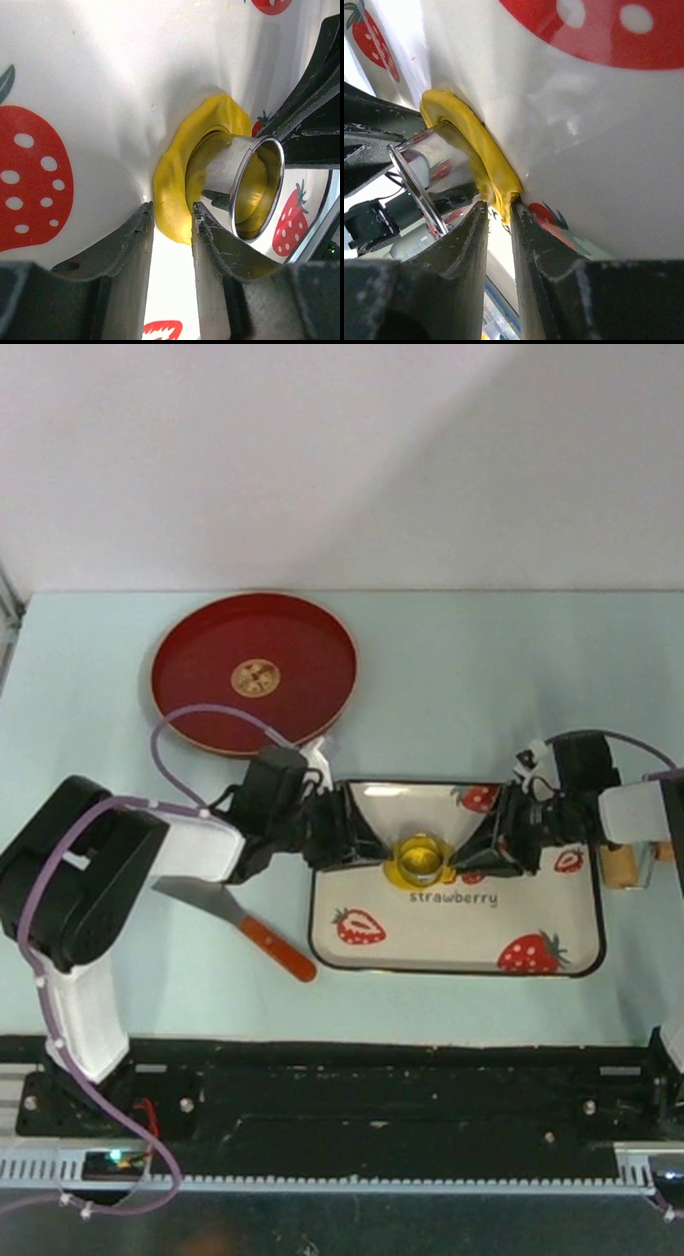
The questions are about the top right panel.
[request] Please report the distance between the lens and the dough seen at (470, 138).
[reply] 142 mm
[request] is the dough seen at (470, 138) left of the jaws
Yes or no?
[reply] yes
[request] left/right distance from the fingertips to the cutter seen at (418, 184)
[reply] left 37 mm
